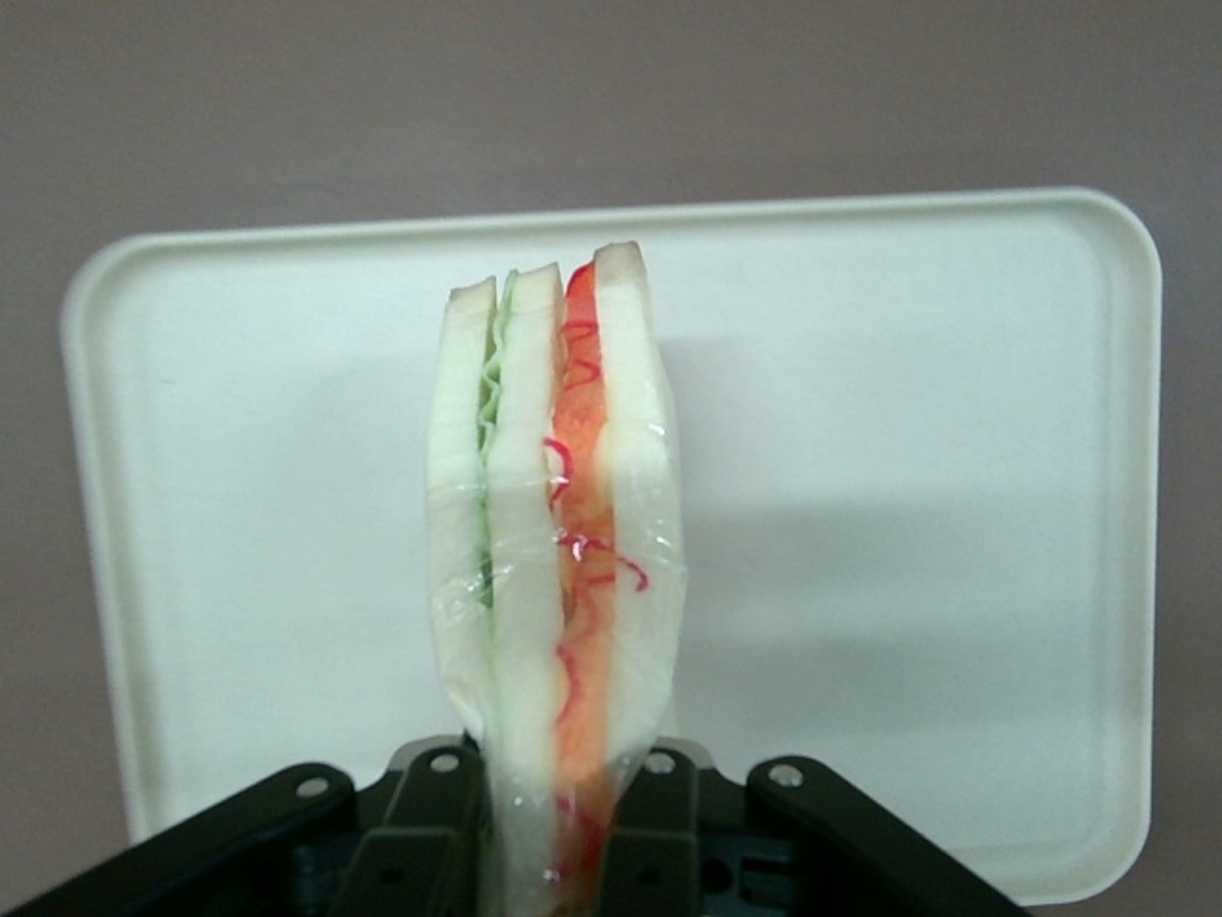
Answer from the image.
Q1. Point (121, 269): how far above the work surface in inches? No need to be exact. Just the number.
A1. 0

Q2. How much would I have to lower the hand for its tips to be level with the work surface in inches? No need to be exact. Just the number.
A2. 4

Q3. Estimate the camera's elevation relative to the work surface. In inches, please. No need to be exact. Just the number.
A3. 11

